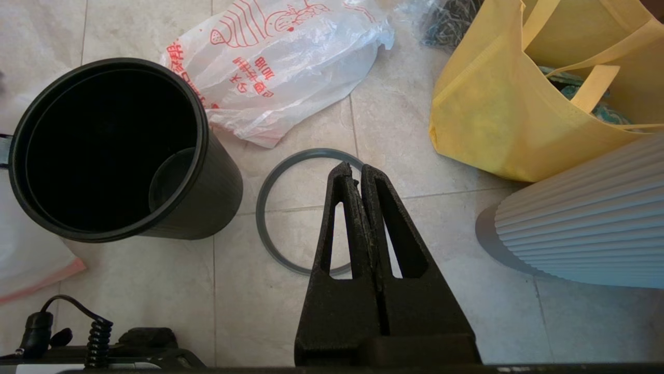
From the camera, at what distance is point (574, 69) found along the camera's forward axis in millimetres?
424

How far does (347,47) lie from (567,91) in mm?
372

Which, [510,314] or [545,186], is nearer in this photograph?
[545,186]

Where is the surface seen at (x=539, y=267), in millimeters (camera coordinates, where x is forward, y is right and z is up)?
(528, 333, -124)

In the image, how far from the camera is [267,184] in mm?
691

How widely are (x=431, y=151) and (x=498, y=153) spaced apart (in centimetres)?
15.4

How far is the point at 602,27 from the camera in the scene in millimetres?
406

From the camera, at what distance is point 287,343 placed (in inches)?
24.37

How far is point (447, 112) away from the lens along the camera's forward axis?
24.57 inches

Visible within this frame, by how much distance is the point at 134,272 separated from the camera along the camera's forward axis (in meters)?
0.65

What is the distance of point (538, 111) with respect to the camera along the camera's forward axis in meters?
0.41

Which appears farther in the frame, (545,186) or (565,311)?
(565,311)

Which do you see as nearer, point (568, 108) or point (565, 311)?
point (568, 108)

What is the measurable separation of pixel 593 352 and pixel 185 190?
736 mm

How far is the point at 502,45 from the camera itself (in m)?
0.46

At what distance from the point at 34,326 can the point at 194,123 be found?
35.9cm

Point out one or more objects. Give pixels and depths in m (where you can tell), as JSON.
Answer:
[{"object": "hoop", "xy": [269, 218]}, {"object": "bin", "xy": [202, 129], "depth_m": 0.438}]

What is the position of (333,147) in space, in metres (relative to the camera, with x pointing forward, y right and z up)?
(0.703, 0.007, 0.087)
